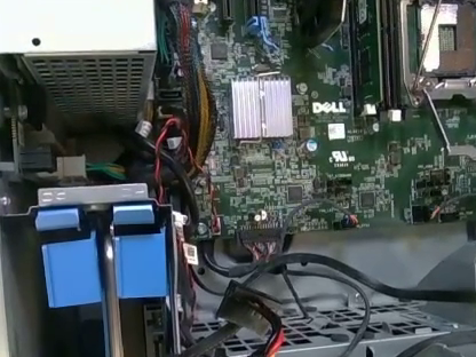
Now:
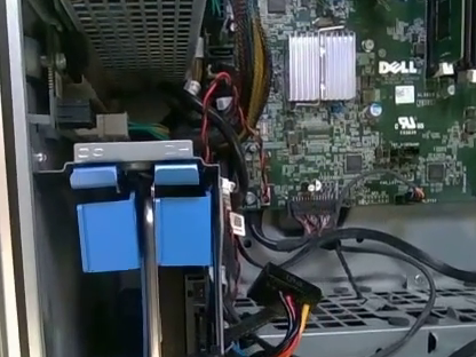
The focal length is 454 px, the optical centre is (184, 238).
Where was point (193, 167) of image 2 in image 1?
[149, 208]
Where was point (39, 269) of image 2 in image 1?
[7, 306]
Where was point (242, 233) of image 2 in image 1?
[195, 263]
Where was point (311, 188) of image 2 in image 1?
[258, 217]
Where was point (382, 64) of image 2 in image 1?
[315, 105]
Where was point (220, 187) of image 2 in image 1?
[173, 222]
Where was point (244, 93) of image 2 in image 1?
[192, 135]
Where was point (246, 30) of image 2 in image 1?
[192, 79]
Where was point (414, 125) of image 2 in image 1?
[346, 158]
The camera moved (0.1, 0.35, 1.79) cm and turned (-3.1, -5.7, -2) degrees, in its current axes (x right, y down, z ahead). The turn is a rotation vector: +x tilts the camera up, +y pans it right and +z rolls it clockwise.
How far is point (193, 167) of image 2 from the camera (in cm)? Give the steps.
Same point in image 1: (149, 208)
Lens distortion: small
With the camera's turn undone = (149, 208) rotated by (3.1, 5.7, 2) degrees = (196, 183)
Shift in y = 183 - 167 = 16 px
Pixels from centre = 183 - 238 = -55 px
Depth = (focal length * move down - pixels from centre * move ahead) / shift = (454 * 0.35 - (-55) * 1.79) / 16 = (158.9 - (-98.45)) / 16 = 257.35 / 16 = 16.1 cm
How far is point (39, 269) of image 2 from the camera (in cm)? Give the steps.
Same point in image 1: (7, 306)
Lens distortion: small
With the camera's turn undone = (7, 306) rotated by (3.1, 5.7, 2) degrees = (56, 274)
Shift in x = 56 - 39 = 17 px
Pixels from centre = 56 - 184 = -128 px
Depth = (focal length * move right - pixels from centre * move ahead) / shift = (454 * 0.1 - (-128) * 1.79) / 17 = (45.4 - (-229.12)) / 17 = 274.52 / 17 = 16.1 cm
